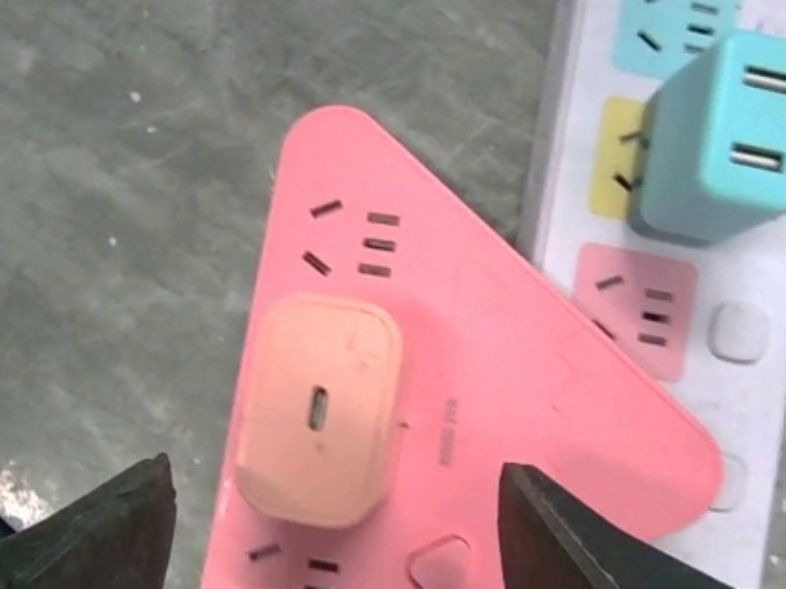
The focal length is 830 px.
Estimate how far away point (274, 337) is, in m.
0.154
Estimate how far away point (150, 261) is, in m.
0.247
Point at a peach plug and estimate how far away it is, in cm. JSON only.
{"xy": [318, 410], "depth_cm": 15.3}
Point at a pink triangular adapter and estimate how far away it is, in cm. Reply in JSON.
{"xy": [519, 402], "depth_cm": 19.1}
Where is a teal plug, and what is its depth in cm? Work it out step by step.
Position in the image: (729, 134)
Edges: (708, 242), (745, 30)
Span in the image = √((745 − 708)² + (242 − 30)²) = 215 px
Real span ≈ 5.0 cm
Distance = focal length × real span ÷ span in the image = 830 × 5.0 ÷ 215 = 19.3 cm
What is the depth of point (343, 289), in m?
0.198
